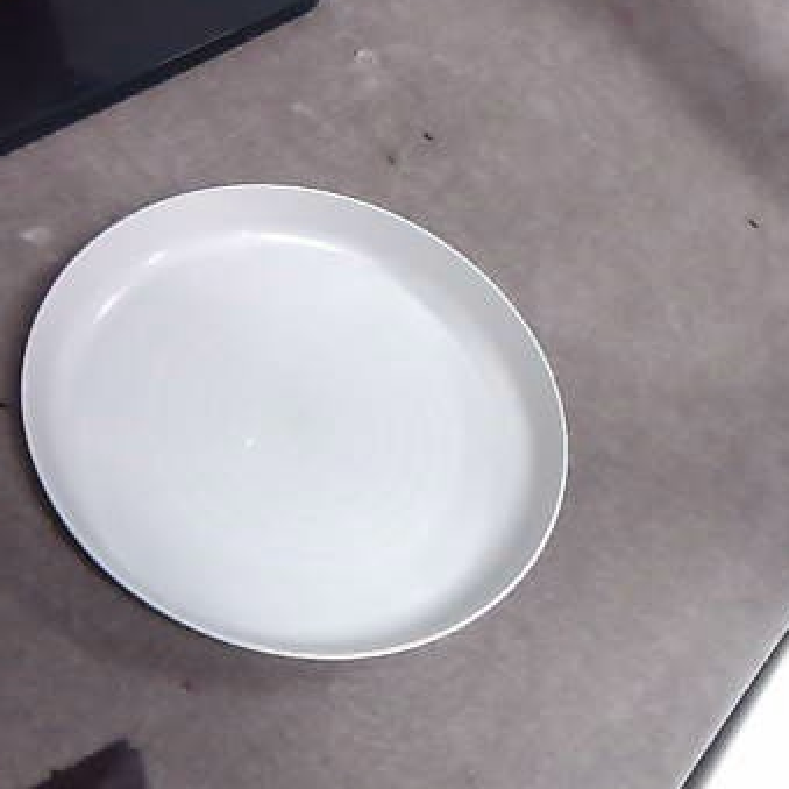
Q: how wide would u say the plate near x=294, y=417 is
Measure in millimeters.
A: ~188 millimeters
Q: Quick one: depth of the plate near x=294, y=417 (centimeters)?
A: ~37.9 centimeters
